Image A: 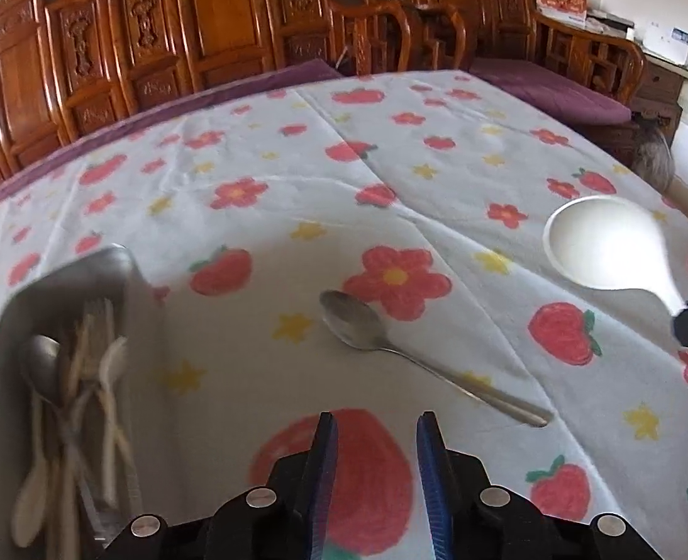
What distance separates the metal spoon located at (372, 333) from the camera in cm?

22.3 cm

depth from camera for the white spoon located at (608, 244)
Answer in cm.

14.7 cm

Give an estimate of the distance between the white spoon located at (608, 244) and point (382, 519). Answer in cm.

16.4 cm

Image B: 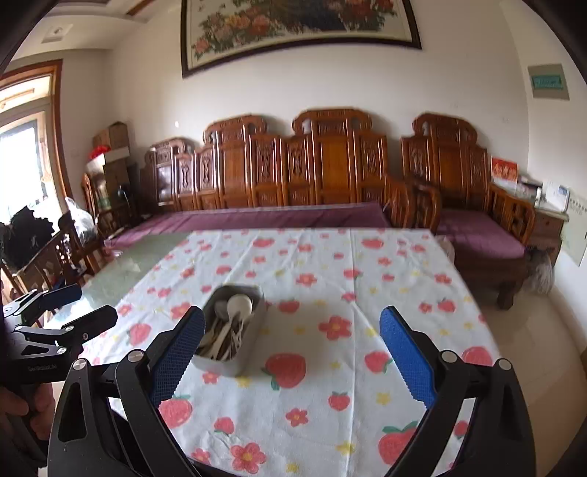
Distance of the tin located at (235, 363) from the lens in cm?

33.5 cm

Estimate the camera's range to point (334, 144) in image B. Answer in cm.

131.4 cm

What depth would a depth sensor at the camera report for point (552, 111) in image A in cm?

79.2 cm

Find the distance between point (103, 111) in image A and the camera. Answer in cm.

96.5 cm

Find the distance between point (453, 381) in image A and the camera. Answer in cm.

19.6 cm

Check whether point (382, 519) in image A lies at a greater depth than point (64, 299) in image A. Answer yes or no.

No

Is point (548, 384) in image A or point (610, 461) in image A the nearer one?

Point (610, 461) in image A

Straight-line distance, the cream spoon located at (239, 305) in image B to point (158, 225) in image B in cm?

135.9 cm

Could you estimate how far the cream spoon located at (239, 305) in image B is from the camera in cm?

47.5 cm

